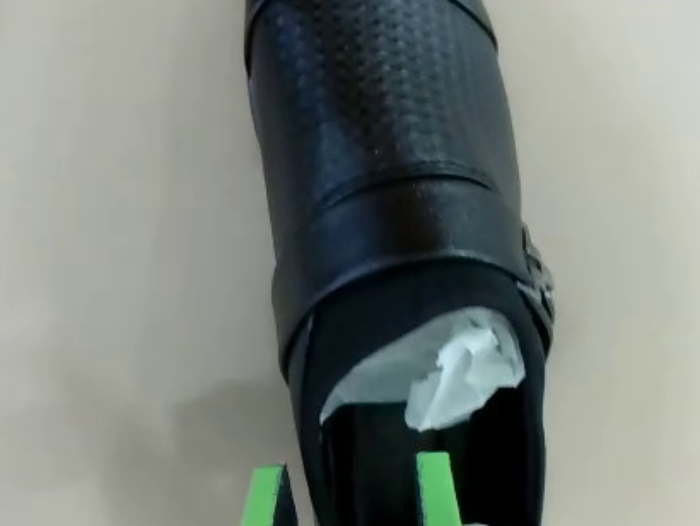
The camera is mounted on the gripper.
Input: Say the depth of the surface at (67, 29). Reply in plain English.
Output: The range from the camera to the surface at (67, 29) is 20.9cm.
Input: Say the depth of the surface at (386, 43). Reply in plain English.
Output: The range from the camera to the surface at (386, 43) is 16.9cm.
Input: Say the depth of the surface at (270, 506). Reply in plain English.
Output: The range from the camera to the surface at (270, 506) is 12.0cm.
Input: Say the depth of the surface at (659, 268). Reply in plain English.
Output: The range from the camera to the surface at (659, 268) is 24.0cm.
Input: Say the depth of the surface at (105, 420). Reply in plain English.
Output: The range from the camera to the surface at (105, 420) is 22.6cm.
Input: Say the depth of the surface at (410, 323). Reply in plain English.
Output: The range from the camera to the surface at (410, 323) is 14.0cm.
Input: Give me the depth of the surface at (695, 420). Reply in plain English.
Output: From where the picture was taken, the surface at (695, 420) is about 25.0cm away.
